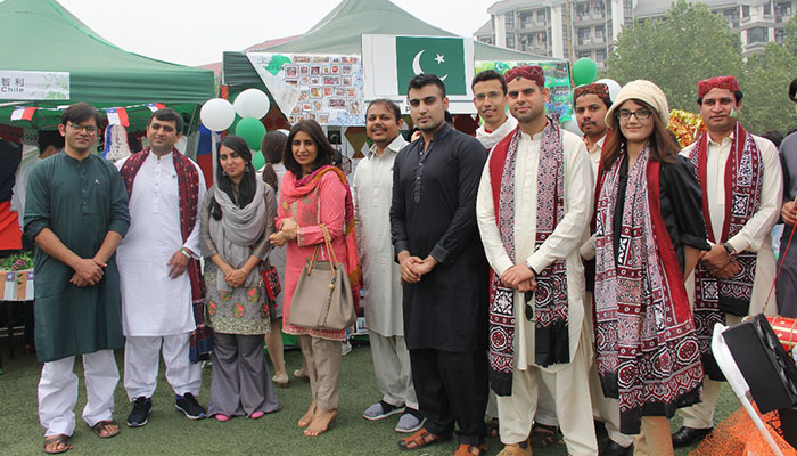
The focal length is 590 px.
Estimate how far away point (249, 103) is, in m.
5.508
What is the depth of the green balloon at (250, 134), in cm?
539.1
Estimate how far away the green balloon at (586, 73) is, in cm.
614.5
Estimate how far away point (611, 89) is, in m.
4.773
